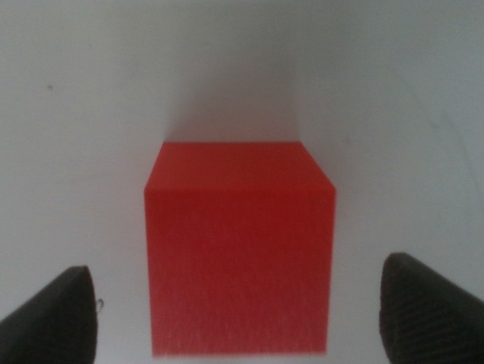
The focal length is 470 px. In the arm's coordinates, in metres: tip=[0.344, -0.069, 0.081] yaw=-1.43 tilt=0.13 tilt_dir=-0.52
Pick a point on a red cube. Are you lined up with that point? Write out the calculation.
Red cube: pixel (239, 244)
Spot straight below the gripper: (240, 294)
Error right in the image ≈ 0.000 m
Error up in the image ≈ 0.013 m
Image right, in the arm's axes = (cos(yaw), sin(yaw)) = (cos(-1.43), sin(-1.43)) = (0.140, -0.990)
Image up, in the arm's axes = (-sin(yaw), cos(yaw)) = (0.990, 0.140)
Move = error right × image right + error up × image up = 0.000 × (0.140, -0.990) + 0.013 × (0.990, 0.140) = (0.013, 0.002) m
Goal = tip + move = (0.344, -0.069) + (0.013, 0.002) = (0.357, -0.067) m
Distance to move = √(0.013² + 0.002²) = 0.013 m
Lined up (within 0.02 m)? 0.013 < 0.02, so yes
